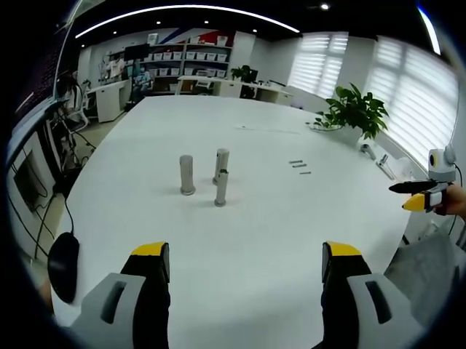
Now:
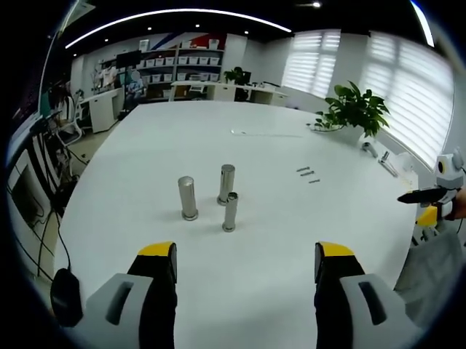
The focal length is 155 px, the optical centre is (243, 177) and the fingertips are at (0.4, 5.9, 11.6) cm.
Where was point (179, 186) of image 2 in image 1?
[180, 164]
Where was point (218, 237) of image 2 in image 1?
[210, 210]
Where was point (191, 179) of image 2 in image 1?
[191, 158]
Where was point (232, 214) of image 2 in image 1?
[222, 188]
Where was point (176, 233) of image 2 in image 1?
[173, 207]
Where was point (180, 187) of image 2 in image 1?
[180, 164]
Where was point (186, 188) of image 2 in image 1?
[185, 166]
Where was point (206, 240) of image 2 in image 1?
[199, 212]
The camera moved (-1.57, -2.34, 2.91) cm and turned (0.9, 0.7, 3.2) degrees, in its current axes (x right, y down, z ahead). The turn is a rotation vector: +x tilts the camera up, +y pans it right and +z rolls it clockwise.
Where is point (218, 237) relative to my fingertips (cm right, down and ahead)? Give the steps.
Match in image 1: (210, 210)
Lens distortion: too large to triangulate
Estimated depth ≈ 19.5 cm
Right of the camera ≈ -3.3 cm
Down from the camera ≈ 8.0 cm
Offset = (right, down, depth) - fingertips = (-3.3, 8.0, 19.5) - (0.4, 5.9, 11.6) = (-3.7, 2.1, 7.9) cm
Would the fingertips close on that exact spot? no
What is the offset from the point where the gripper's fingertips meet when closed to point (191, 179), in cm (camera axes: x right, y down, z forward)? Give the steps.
Match in image 1: (191, 158)
Lens distortion: too large to triangulate
Estimated depth ≈ 18.2 cm
Right of the camera ≈ -6.3 cm
Down from the camera ≈ 0.3 cm
Offset = (right, down, depth) - fingertips = (-6.3, 0.3, 18.2) - (0.4, 5.9, 11.6) = (-6.7, -5.6, 6.6) cm
Would the fingertips close on that exact spot? no
